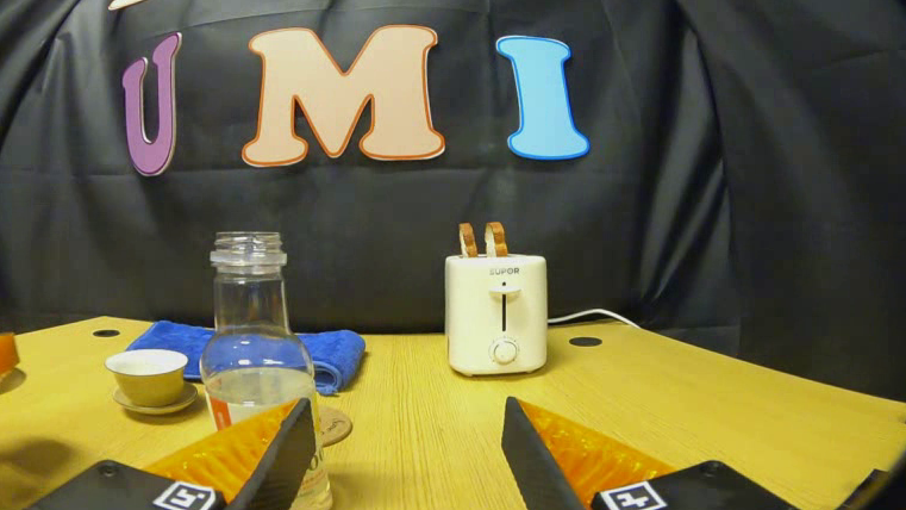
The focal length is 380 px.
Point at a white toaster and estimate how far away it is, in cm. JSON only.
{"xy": [498, 311], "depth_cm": 44.6}
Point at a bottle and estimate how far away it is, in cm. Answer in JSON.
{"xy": [258, 358], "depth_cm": 16.5}
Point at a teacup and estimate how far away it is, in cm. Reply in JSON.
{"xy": [151, 378], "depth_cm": 27.5}
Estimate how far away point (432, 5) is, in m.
0.664
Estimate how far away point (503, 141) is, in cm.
67.1
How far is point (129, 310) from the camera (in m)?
0.666
